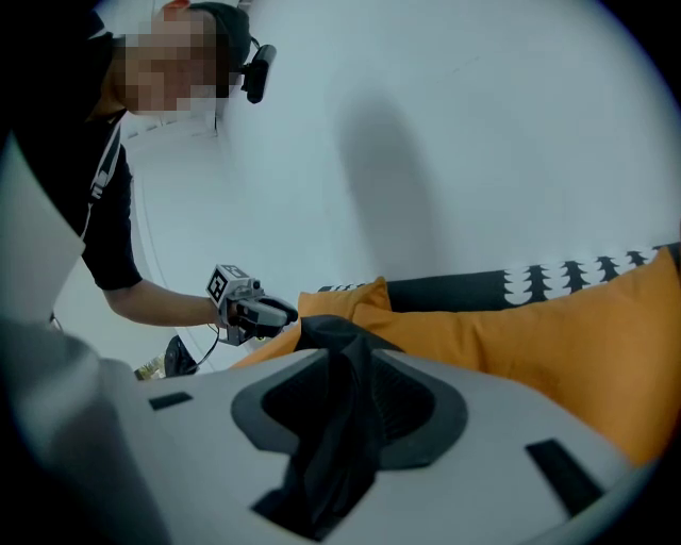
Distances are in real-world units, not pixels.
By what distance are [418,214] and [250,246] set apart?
4.904 ft

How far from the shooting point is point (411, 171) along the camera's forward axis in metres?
0.304

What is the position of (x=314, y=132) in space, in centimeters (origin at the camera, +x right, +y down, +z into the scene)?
(-10.5, -46.8, 43.5)

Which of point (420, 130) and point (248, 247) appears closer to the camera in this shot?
point (420, 130)

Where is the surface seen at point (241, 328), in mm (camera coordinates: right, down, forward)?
(-221, 120, 294)

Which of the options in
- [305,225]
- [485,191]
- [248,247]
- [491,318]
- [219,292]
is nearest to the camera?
[491,318]

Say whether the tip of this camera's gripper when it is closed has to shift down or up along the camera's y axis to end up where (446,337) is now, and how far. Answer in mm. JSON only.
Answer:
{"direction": "down", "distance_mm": 31}

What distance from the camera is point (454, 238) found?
11.72 inches

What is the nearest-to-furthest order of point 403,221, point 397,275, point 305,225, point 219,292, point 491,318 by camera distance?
1. point 491,318
2. point 219,292
3. point 403,221
4. point 397,275
5. point 305,225

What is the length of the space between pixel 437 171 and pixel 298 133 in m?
0.534

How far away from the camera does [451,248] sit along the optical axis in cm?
31.0

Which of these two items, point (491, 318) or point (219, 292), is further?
point (219, 292)

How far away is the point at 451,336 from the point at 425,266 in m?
0.233

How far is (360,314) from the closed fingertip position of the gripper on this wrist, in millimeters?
218

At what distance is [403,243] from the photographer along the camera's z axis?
396 mm

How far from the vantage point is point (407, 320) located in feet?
0.788

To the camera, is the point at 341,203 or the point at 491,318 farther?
the point at 341,203

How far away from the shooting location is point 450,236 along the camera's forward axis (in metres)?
0.303

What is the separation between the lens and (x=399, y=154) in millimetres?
303

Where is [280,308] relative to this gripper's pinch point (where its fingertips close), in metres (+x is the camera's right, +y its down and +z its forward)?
(-0.138, 0.028, 0.230)

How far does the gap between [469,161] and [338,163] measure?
351 millimetres

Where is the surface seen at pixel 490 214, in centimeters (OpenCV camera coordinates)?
(26.6, -10.5, 22.7)

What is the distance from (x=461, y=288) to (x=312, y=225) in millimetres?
559

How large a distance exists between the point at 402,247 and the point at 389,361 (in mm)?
361

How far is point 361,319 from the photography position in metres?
0.304

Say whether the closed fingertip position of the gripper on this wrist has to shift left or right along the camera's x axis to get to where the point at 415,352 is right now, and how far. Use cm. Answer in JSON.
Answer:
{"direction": "right", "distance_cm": 9.6}

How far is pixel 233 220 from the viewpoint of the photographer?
4.330 ft
